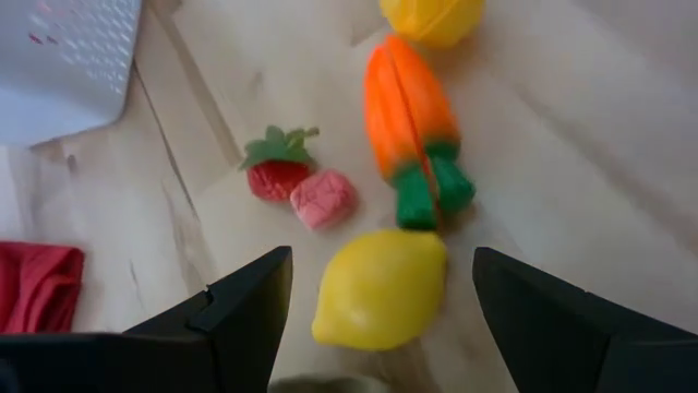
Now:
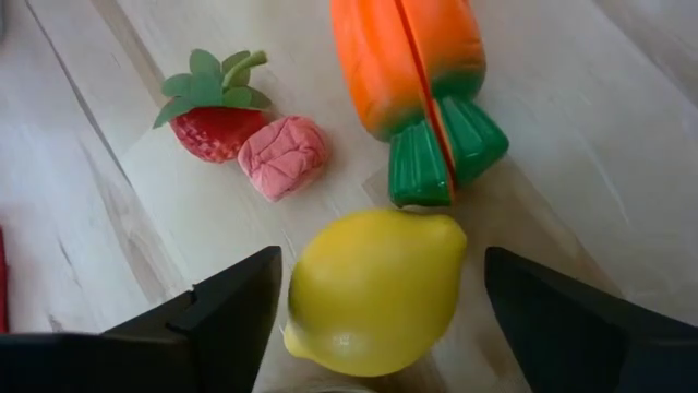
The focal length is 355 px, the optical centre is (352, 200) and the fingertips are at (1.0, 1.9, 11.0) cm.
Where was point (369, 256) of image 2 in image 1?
[381, 258]
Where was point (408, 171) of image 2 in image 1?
[408, 203]
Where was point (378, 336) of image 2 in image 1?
[384, 314]
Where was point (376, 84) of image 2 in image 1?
[389, 146]
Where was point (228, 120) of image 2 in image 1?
[287, 170]
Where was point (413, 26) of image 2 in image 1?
[413, 112]
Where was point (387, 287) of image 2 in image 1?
[392, 280]
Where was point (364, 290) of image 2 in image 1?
[376, 281]
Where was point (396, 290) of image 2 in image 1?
[398, 283]
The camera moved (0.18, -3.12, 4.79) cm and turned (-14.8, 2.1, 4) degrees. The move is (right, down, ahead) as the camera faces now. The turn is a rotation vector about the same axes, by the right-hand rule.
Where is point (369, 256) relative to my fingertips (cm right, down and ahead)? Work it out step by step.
Same point in image 1: (381, 258)
Lens distortion: small
Corrected for the turn = (381, 258) rotated by (14.8, -2.1, -4) degrees = (368, 164)
Disparity in y = 164 − 256 = -92 px
Pixels from centre = 164 − 200 = -36 px
Depth = (focal length × move down − pixels from centre × move ahead) / disparity = (355 × (-3.12) − (-36) × 4.79) / (-92) = (-1107.6 − (-172.44)) / (-92) = -935.16 / (-92) = 10.2 cm
Right of the camera = (x − centre x) × depth / focal length = (369 − 352) × 10.2 / 355 = 0.5 cm
Down from the camera = (y − centre y) × depth / focal length = (256 − 200) × 10.2 / 355 = 1.6 cm
From the fingertips = (right, down, depth) − fingertips = (0.5, 1.6, 10.2) − (1.0, 1.9, 11.0) = (-0.5, -0.3, -0.8) cm
Would the fingertips close on that exact spot? yes
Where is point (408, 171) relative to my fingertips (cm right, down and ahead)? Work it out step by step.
Same point in image 1: (408, 203)
Lens distortion: small
Corrected for the turn = (408, 203) rotated by (14.8, -2.1, -4) degrees = (393, 106)
Disparity in y = 106 − 171 = -65 px
Pixels from centre = 106 − 200 = -94 px
Depth = (focal length × move down − pixels from centre × move ahead) / disparity = (355 × (-3.12) − (-94) × 4.79) / (-65) = (-1107.6 − (-450.26)) / (-65) = -657.34 / (-65) = 10.1 cm
Right of the camera = (x − centre x) × depth / focal length = (408 − 352) × 10.1 / 355 = 1.6 cm
Down from the camera = (y − centre y) × depth / focal length = (171 − 200) × 10.1 / 355 = -0.8 cm
From the fingertips = (right, down, depth) − fingertips = (1.6, -0.8, 10.1) − (1.0, 1.9, 11.0) = (0.6, -2.7, -0.9) cm
Would the fingertips close on that exact spot? no
